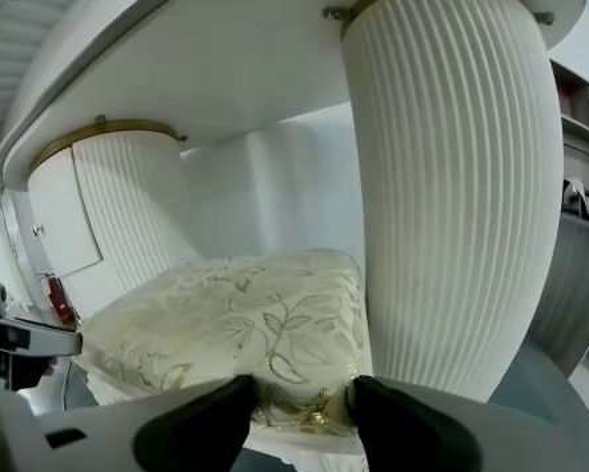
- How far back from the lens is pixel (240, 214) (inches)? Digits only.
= 27.2
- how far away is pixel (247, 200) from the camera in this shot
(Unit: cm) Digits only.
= 67.5
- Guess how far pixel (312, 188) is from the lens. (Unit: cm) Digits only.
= 64.5
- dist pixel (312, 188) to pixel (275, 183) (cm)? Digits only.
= 11.9
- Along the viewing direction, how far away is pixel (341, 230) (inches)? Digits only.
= 27.2
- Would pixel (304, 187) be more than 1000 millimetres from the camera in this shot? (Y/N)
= N
